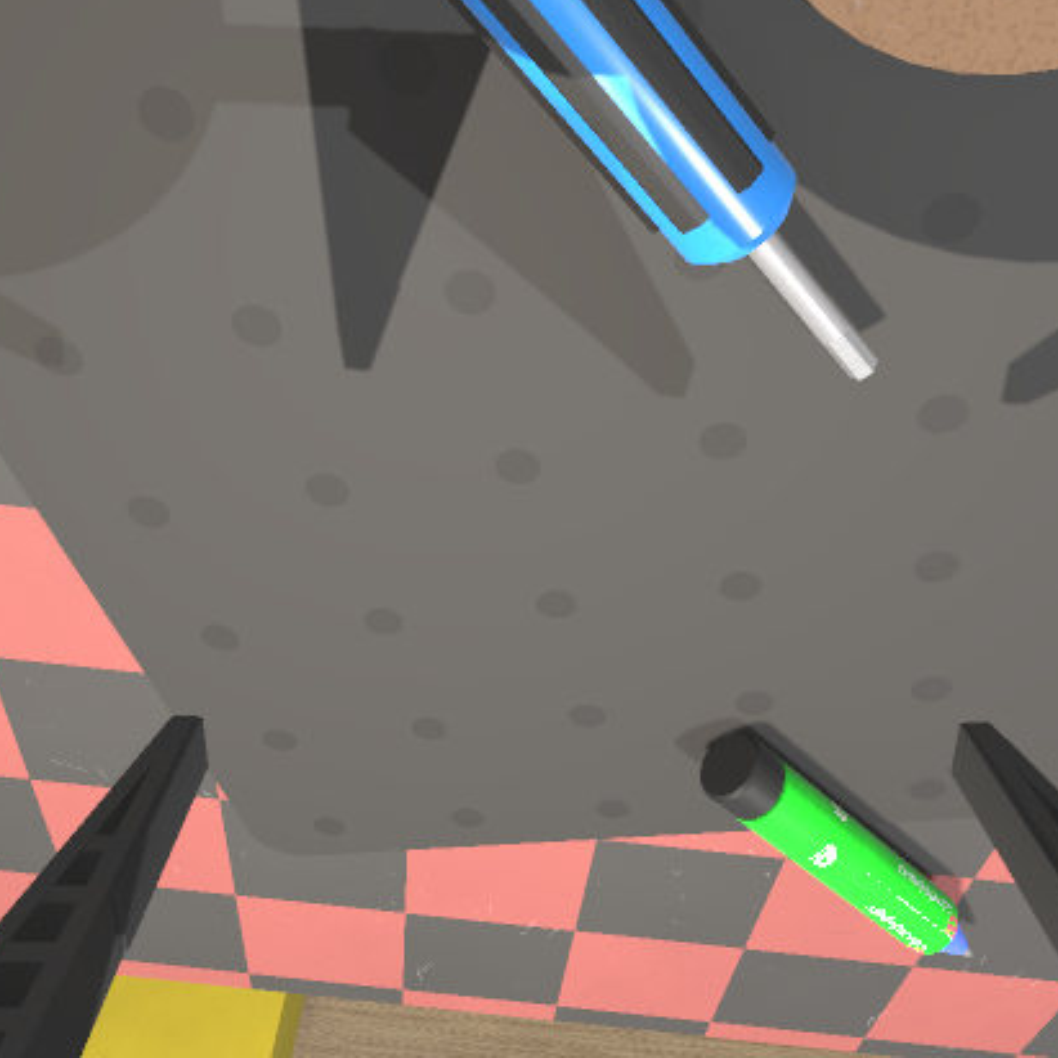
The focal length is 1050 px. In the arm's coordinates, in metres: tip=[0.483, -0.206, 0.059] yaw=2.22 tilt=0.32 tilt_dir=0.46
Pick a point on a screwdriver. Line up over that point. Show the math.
Screwdriver: pixel (626, 75)
Going straight down, the gripper lands at: (587, 415)
Gap right in the image ≈ 0.002 m
Gap up in the image ≈ 0.074 m
Image right, in the arm's axes = (cos(yaw), sin(yaw)) = (cos(2.22), sin(2.22)) = (-0.605, 0.797)
Image up, in the arm's axes = (-sin(yaw), cos(yaw)) = (-0.797, -0.605)
Move = gap right × image right + gap up × image up = 0.002 × (-0.605, 0.797) + 0.074 × (-0.797, -0.605) = (-0.060, -0.043) m
Goal = tip + move = (0.483, -0.206) + (-0.060, -0.043) = (0.423, -0.249) m
Length of the move = √((-0.060)² + (-0.043)²) = 0.074 m
Lined up before moving (within 0.02 m)? 0.074 ≥ 0.02, so no
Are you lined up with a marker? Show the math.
Marker: pixel (830, 845)
Going straight down, the gripper lands at: (587, 415)
Gap right in the image ≈ 0.066 m
Gap up in the image ≈ -0.118 m
Image right, in the arm's axes = (cos(yaw), sin(yaw)) = (cos(2.22), sin(2.22)) = (-0.605, 0.797)
Image up, in the arm's axes = (-sin(yaw), cos(yaw)) = (-0.797, -0.605)
Move = gap right × image right + gap up × image up = 0.066 × (-0.605, 0.797) + (-0.118) × (-0.797, -0.605) = (0.054, 0.124) m
Goal = tip + move = (0.483, -0.206) + (0.054, 0.124) = (0.537, -0.082) m
Length of the move = √(0.054² + 0.124²) = 0.135 m
Lined up (within 0.02 m)? 0.135 ≥ 0.02, so no
